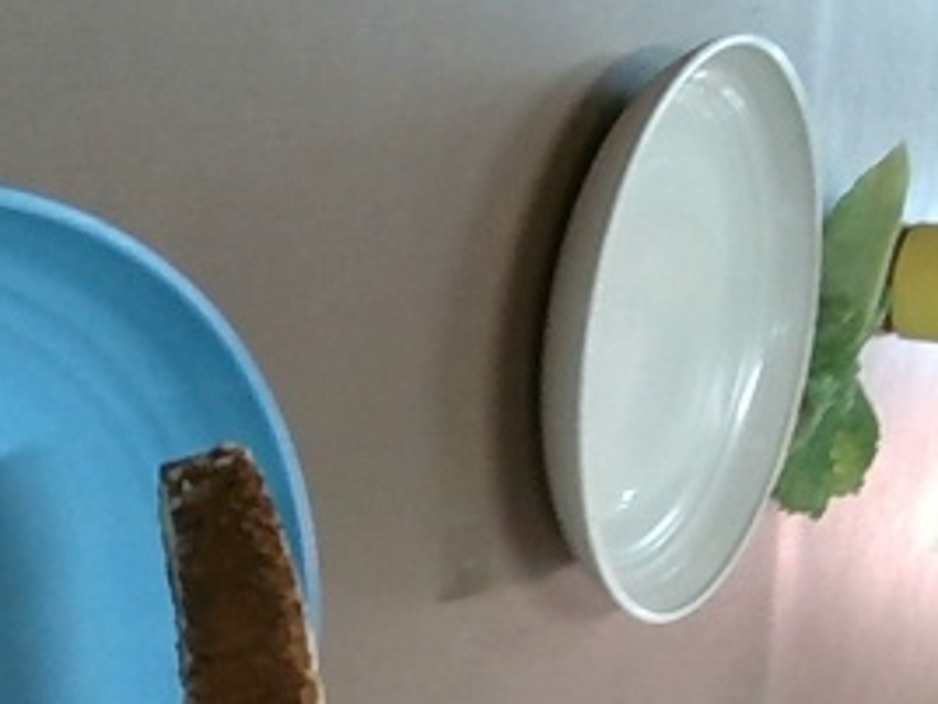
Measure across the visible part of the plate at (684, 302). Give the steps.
Real span: about 19.4 cm
Opposite edges: (631, 611), (726, 41)
Span in the image = sqrt((726 - 631)^2 + (611 - 41)^2) = 578 px
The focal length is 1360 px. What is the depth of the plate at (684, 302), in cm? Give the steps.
Distance from the camera = focal length * real span / span in the image = 1360 * 19.4 / 578 = 45.6 cm
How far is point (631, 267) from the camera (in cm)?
45.8
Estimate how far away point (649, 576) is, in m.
0.50
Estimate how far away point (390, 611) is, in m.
0.39
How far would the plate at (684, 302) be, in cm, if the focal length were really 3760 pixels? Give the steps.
Distance from the camera = focal length * real span / span in the image = 3760 * 19.4 / 578 = 126.2 cm
